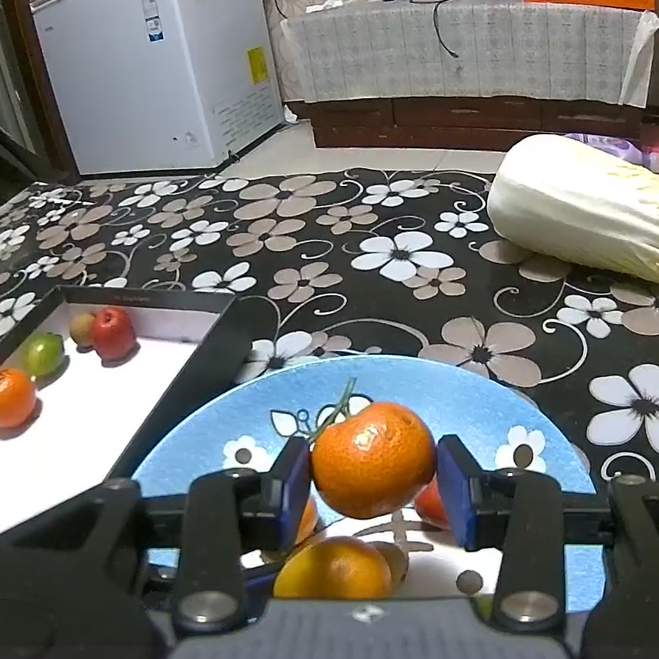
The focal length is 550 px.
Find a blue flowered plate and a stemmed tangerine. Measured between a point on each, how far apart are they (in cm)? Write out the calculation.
Blue flowered plate: at (480, 412), depth ≈ 25.1 cm
Stemmed tangerine: at (373, 467), depth ≈ 13.4 cm
Difference in the image plane ≈ 5.1 cm
Depth difference = 25.1 − 13.4 = 11.7 cm
Total distance = √(difference in the image plane² + depth difference²) = √(5.1² + 11.7²) = 12.8 cm
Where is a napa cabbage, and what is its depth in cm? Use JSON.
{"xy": [613, 223], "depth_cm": 33.0}
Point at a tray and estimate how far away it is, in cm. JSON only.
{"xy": [82, 445], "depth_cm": 29.6}
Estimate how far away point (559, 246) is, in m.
0.36
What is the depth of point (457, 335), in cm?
33.9
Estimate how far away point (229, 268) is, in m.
0.45
